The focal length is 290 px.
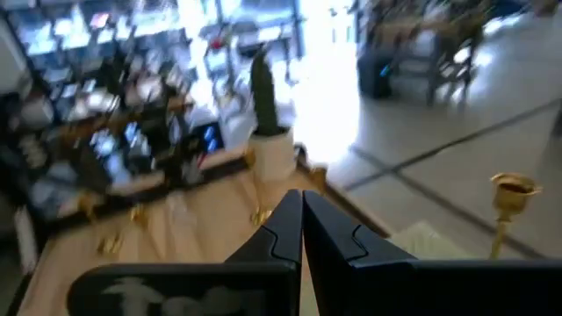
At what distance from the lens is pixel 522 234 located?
1615mm

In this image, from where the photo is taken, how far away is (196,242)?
0.685 meters

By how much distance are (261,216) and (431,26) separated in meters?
3.329

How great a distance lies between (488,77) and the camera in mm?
3714

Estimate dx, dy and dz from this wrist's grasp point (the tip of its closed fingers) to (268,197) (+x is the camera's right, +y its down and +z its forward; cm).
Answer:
(-4.3, 9.6, 68.9)

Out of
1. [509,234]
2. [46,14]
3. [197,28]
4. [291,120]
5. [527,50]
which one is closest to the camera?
[509,234]

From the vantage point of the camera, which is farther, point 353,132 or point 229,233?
point 353,132

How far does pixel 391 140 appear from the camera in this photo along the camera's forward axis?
2.736m

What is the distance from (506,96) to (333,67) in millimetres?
2492

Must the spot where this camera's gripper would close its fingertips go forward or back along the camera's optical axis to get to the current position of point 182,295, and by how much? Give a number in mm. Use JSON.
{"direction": "back", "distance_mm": 75}

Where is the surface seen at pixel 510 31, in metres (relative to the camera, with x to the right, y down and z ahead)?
(3.751, -2.041, 4.593)

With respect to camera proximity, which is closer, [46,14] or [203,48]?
[46,14]

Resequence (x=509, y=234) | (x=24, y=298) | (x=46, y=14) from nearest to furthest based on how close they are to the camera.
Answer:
1. (x=24, y=298)
2. (x=509, y=234)
3. (x=46, y=14)

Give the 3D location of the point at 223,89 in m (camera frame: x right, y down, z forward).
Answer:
(-0.797, -0.957, 4.038)

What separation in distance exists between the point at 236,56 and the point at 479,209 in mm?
3561

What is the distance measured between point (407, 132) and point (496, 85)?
1.642m

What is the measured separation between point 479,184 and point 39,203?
243.3 cm

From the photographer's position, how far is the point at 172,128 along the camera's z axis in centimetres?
69.8

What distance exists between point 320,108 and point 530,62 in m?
3.022

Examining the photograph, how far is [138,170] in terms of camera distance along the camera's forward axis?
0.670 meters

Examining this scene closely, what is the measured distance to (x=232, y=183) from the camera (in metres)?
0.891

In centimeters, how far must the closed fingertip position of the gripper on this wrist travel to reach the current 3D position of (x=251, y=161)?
53.6

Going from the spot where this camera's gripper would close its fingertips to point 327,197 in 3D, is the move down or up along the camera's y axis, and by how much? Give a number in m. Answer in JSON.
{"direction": "down", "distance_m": 0.089}

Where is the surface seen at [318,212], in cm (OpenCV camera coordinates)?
(1.1, 1.6, 8.4)

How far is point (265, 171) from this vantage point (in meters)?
0.852

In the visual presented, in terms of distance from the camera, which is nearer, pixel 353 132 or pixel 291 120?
pixel 353 132

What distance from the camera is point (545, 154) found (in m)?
2.210
